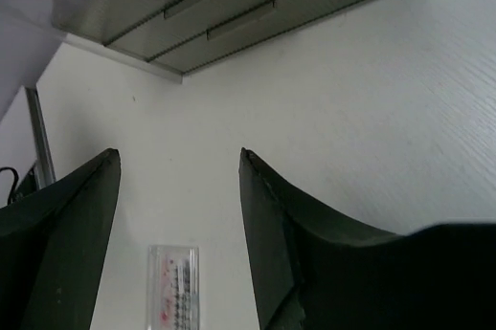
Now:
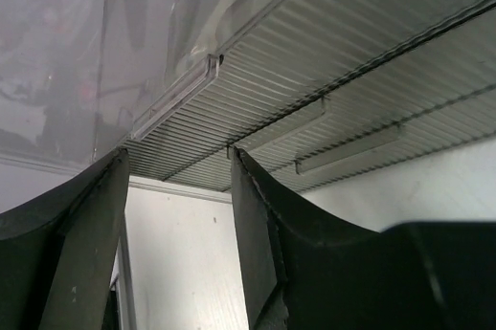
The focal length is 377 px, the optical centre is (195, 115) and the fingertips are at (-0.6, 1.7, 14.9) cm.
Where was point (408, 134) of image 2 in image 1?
[280, 9]
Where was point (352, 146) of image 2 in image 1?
[245, 17]
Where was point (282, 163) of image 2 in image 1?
[198, 32]
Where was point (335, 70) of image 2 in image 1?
out of view
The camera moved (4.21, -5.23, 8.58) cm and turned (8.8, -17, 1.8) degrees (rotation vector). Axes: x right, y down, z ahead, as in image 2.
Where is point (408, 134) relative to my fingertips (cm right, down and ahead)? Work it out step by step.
Same point in image 1: (280, 9)
Lens distortion: small
Corrected for the turn = (280, 9) rotated by (-8.8, 17, -1.8) degrees = (402, 56)
Parallax in y = 56 - 134 = -78 px
Pixels from centre = 56 - 115 = -59 px
Depth = (focal length * move down - pixels from centre * move ahead) / parallax = (377 * (-5.23) - (-59) * 8.58) / (-78) = (-1971.71 - (-506.22)) / (-78) = -1465.49 / (-78) = 18.8 cm
Right of the camera = (x - centre x) * depth / focal length = (408 - 195) * 18.8 / 377 = 10.6 cm
Down from the camera = (y - centre y) * depth / focal length = (134 - 115) * 18.8 / 377 = 0.9 cm
From the fingertips = (right, down, depth) - fingertips = (10.6, 0.9, 18.8) - (-0.6, 1.7, 14.9) = (11.2, -0.8, 3.9) cm
Between the fingers? no
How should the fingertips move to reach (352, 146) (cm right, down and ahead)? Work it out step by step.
Same point in image 1: (245, 17)
Lens distortion: small
Corrected for the turn = (245, 17) rotated by (-8.8, 17, -1.8) degrees = (362, 68)
Parallax in y = 68 - 146 = -78 px
Pixels from centre = 68 - 115 = -47 px
Depth = (focal length * move down - pixels from centre * move ahead) / parallax = (377 * (-5.23) - (-47) * 8.58) / (-78) = (-1971.71 - (-403.26)) / (-78) = -1568.45 / (-78) = 20.1 cm
Right of the camera = (x - centre x) * depth / focal length = (352 - 195) * 20.1 / 377 = 8.4 cm
Down from the camera = (y - centre y) * depth / focal length = (146 - 115) * 20.1 / 377 = 1.7 cm
From the fingertips = (right, down, depth) - fingertips = (8.4, 1.7, 20.1) - (-0.6, 1.7, 14.9) = (9.0, 0.0, 5.2) cm
Between the fingers? no
